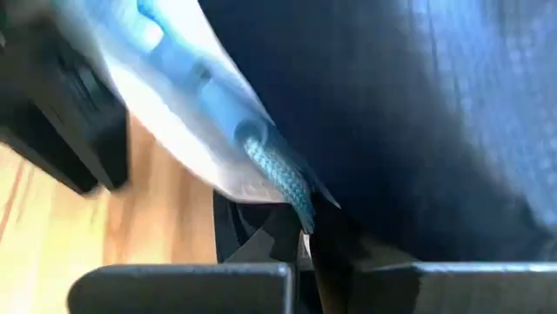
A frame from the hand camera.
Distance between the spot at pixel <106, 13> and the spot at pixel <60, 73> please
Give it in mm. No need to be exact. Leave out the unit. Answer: 29
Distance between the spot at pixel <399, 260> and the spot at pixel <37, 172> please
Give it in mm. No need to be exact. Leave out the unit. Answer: 275
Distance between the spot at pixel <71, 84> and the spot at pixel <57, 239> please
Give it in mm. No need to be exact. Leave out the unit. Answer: 154
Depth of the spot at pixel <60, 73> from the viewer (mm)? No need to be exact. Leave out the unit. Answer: 106
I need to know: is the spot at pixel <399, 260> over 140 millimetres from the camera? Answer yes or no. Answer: No
